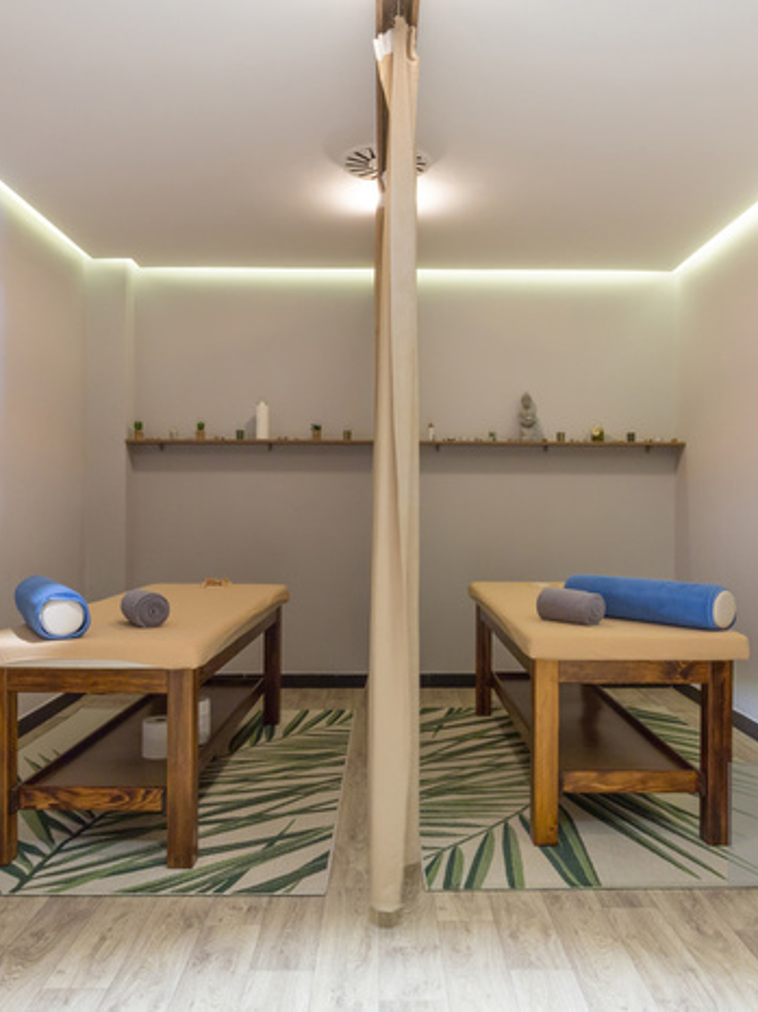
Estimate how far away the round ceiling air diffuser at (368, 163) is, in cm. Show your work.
Edges: (342, 162), (431, 162)
True size ≈ 33.5 cm
Apparent size = 431 - 342 = 89 px
Focal length ≈ 770 px
Distance = focal length · true size / apparent size = 770 · 33.5 / 89 = 289.8 cm
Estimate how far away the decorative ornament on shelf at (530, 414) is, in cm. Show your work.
Edges: (529, 393), (529, 442)
True size ≈ 28.0 cm
Apparent size = 442 - 393 = 49 px
Distance = focal length · true size / apparent size = 770 · 28.0 / 49 = 440.0 cm
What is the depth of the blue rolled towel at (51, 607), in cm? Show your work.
Edges: (15, 606), (88, 606)
True size ≈ 20.5 cm
Apparent size = 88 - 15 = 73 px
Distance = focal length · true size / apparent size = 770 · 20.5 / 73 = 216.2 cm
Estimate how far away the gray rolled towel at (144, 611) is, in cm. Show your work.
Edges: (120, 608), (170, 608)
True size ≈ 15.0 cm
Apparent size = 170 - 120 = 50 px
Distance = focal length · true size / apparent size = 770 · 15.0 / 50 = 231.0 cm
